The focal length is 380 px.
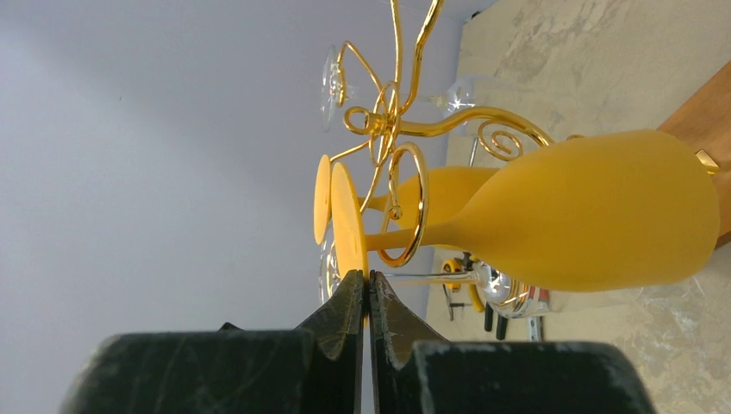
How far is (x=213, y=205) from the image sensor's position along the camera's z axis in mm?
792

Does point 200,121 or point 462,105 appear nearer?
point 462,105

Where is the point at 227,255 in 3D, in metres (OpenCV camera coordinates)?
(-0.316, 0.094, 0.811)

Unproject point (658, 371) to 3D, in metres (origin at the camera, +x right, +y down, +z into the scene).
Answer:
(0.289, 0.161, 0.373)

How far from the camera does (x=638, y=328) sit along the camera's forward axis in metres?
0.40

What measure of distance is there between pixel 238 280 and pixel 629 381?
864mm

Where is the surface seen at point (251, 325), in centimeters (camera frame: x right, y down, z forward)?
(-27.4, 25.6, 84.3)

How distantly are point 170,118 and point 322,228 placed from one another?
603 millimetres

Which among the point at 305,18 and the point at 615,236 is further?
the point at 305,18

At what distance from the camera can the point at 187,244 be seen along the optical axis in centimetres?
79.0

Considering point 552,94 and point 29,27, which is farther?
point 29,27

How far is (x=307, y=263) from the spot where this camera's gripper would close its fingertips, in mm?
726

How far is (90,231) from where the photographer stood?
744 millimetres

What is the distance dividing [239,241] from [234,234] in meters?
0.02

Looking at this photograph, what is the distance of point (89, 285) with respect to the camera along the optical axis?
75.5 centimetres

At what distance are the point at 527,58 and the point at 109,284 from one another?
90.8 cm

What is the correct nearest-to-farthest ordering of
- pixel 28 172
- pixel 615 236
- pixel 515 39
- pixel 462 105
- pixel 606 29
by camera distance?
pixel 615 236, pixel 462 105, pixel 606 29, pixel 515 39, pixel 28 172

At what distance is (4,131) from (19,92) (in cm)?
7.7

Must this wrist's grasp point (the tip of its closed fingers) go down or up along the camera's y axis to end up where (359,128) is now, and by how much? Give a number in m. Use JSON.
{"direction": "up", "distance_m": 0.080}

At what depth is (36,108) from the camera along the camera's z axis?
698 millimetres

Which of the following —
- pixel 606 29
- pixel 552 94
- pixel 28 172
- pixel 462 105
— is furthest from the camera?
pixel 28 172

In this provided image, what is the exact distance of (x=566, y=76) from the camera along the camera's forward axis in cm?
52.7

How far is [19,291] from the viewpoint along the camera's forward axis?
72.8 cm

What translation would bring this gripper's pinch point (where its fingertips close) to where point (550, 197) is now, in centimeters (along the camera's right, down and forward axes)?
(8.1, -3.2, 1.7)

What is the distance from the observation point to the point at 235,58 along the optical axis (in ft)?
2.50

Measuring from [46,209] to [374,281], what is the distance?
0.87 meters

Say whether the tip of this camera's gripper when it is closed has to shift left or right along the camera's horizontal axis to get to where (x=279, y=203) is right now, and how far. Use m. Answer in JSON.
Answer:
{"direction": "left", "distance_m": 0.202}
